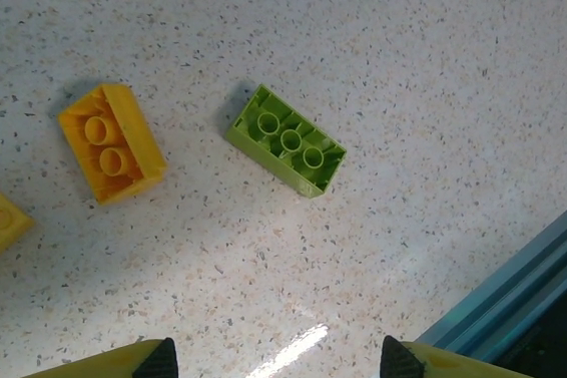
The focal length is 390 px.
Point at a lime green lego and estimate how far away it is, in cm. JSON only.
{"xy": [279, 138], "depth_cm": 21.8}
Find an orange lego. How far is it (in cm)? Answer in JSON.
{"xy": [106, 130], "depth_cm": 17.8}
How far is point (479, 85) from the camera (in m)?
0.31
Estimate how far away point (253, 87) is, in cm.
23.9
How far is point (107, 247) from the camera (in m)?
0.20
